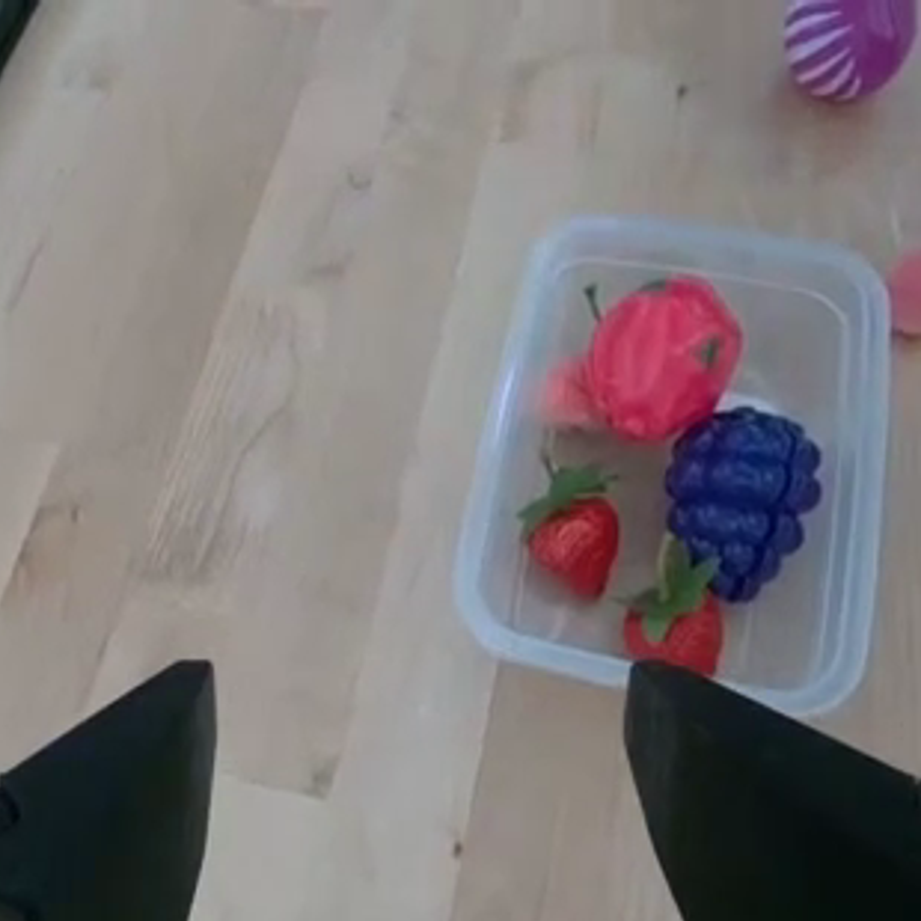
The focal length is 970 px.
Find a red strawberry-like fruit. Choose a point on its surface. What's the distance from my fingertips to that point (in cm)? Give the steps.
Where the fingertips would meet: pixel (429, 714), depth ≈ 11.0 cm
Red strawberry-like fruit: pixel (574, 533), depth ≈ 32.6 cm
Forward = object depth − fingertip depth = 32.6 − 11.0 = 21.6 cm
Right of the fingertips ≈ 6.9 cm
Down from the fingertips ≈ -2.3 cm
Total distance = √(forward² + right² + down²) = √(21.6² + 6.9² + (-2.3)²) = 22.8 cm
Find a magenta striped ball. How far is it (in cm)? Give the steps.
Location: (857, 69)
Opposite edges: (785, 50), (910, 50)
Size in pixels = 910 − 785 = 125 px
Actual size ≈ 5.1 cm
Depth = focal length × actual size ÷ size in pixels = 970 × 5.1 ÷ 125 = 39.6 cm
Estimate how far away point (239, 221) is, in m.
0.435
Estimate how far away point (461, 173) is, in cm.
43.4
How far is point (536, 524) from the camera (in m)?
0.336
